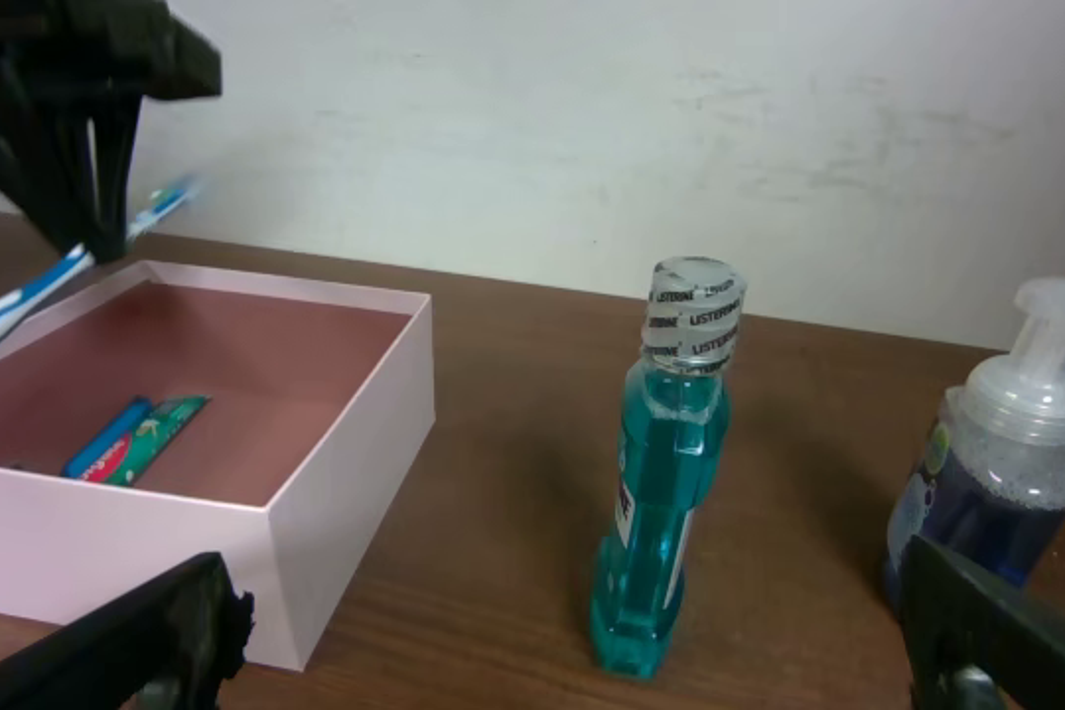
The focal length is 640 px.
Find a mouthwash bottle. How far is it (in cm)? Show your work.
Location: (675, 415)
Edge pixels: (618, 459), (714, 474)
Span in the image = sqrt((714 - 618)^2 + (474 - 459)^2) = 97 px
Physical span ≈ 3.3 cm
Distance = focal length * physical span / span in the image = 640 * 3.3 / 97 = 21.8 cm
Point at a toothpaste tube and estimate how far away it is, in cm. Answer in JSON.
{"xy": [119, 466], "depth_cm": 34.9}
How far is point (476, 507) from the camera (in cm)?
36.2
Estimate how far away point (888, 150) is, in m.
0.523
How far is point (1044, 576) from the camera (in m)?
0.342
